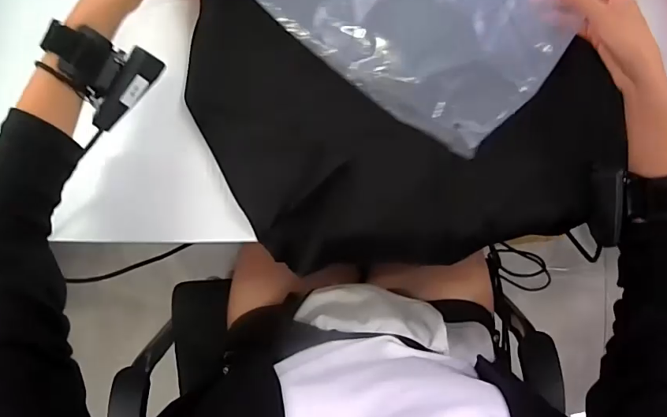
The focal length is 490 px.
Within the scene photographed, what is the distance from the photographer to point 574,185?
0.374 metres

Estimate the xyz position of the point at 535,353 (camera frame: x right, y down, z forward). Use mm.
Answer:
(229, 167, 499)

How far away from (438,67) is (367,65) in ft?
0.180

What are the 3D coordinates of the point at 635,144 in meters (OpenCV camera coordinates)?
(0.244, -0.041, 0.331)

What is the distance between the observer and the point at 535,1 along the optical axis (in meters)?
0.349

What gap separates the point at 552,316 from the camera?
1.016 m

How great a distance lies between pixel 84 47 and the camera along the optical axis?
27.7 centimetres

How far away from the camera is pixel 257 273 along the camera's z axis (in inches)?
23.97

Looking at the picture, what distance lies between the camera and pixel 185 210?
1.235 feet

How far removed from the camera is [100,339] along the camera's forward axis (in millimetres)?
1069

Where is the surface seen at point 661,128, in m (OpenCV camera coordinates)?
(0.254, -0.049, 0.306)

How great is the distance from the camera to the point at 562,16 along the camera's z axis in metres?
0.338

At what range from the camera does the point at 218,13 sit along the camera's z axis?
1.233 ft
